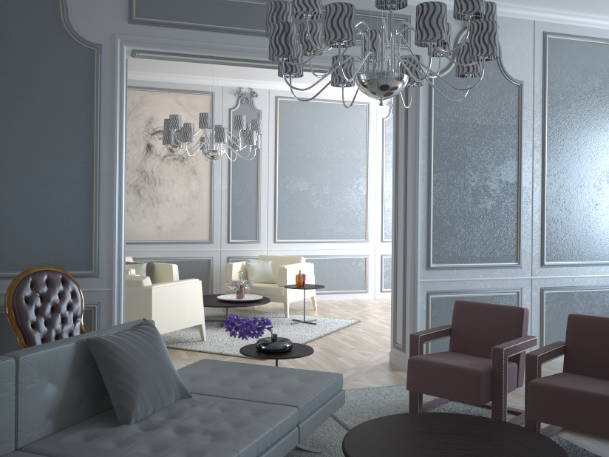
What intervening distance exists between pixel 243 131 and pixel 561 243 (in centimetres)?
333

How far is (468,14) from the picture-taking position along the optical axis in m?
2.47

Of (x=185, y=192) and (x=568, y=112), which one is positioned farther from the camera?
(x=185, y=192)

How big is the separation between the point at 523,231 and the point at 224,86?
4.31 metres

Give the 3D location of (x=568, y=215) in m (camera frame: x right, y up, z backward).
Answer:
(2.10, 0.10, -5.19)

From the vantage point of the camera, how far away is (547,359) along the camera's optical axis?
336 cm

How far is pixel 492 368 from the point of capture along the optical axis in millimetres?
3448

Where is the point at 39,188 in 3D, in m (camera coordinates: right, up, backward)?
(-1.60, 0.24, -3.96)

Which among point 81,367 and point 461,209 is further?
point 461,209

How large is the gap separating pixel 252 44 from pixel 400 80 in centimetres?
188

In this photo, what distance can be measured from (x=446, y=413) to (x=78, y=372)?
64.5 inches

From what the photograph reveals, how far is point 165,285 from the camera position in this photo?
5.36 meters

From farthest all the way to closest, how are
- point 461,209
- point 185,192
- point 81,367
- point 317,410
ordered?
point 185,192 → point 461,209 → point 317,410 → point 81,367

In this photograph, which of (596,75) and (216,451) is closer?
(216,451)

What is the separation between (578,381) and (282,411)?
60.0 inches

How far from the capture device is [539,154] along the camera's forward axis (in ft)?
16.7

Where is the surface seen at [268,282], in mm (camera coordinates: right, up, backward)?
(-414, -627, -7611)

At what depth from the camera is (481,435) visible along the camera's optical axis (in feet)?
9.07

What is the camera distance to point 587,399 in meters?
2.98

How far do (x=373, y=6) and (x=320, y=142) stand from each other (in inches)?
150

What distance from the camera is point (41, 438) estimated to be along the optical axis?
233 cm

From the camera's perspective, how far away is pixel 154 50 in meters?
4.20

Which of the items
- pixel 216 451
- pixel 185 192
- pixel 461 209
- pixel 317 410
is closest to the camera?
pixel 216 451
